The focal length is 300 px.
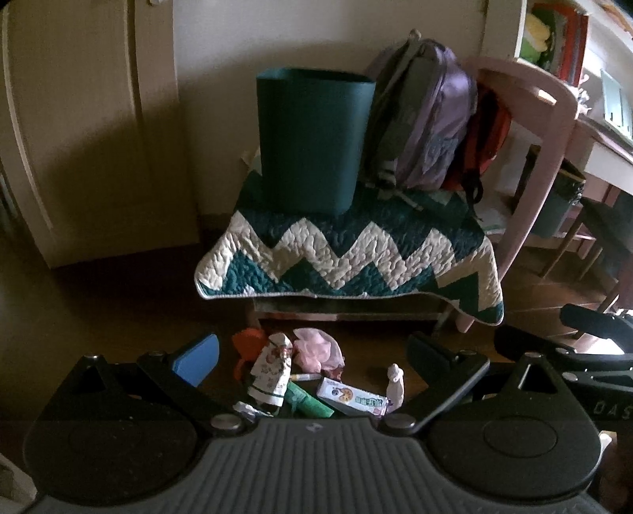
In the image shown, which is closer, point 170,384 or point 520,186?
point 170,384

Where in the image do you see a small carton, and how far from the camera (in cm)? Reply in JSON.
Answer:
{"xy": [352, 399], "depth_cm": 66.1}

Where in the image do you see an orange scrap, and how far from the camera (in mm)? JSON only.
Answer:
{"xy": [247, 346], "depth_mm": 767}

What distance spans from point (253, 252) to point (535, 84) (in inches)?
30.32

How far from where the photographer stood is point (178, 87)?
0.699 meters

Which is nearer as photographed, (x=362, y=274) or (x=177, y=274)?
(x=362, y=274)

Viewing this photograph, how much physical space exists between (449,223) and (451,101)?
296 millimetres

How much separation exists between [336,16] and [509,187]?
93.7cm

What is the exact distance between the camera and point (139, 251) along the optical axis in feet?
3.407

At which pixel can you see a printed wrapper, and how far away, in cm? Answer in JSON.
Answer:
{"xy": [271, 372], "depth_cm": 70.3}

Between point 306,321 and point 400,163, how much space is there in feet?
1.674

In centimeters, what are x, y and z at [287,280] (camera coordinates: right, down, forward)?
(-5.9, 4.1, 67.5)

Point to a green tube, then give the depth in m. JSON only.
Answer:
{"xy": [309, 401], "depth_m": 0.657}

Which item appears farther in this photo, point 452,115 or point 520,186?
point 520,186

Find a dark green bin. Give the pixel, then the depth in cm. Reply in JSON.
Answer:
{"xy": [313, 138], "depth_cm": 49.9}

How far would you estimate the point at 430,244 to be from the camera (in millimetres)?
608

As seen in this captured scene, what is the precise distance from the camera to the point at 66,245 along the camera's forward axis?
0.889 m

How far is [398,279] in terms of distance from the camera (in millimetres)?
667

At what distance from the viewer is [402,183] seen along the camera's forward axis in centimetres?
70.5

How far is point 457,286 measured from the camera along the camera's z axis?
69.9cm

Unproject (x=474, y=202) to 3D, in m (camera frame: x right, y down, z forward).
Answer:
(0.461, -0.170, 0.752)

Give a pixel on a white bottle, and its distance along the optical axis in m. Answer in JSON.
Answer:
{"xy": [395, 382], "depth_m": 0.726}

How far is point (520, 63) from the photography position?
487 millimetres
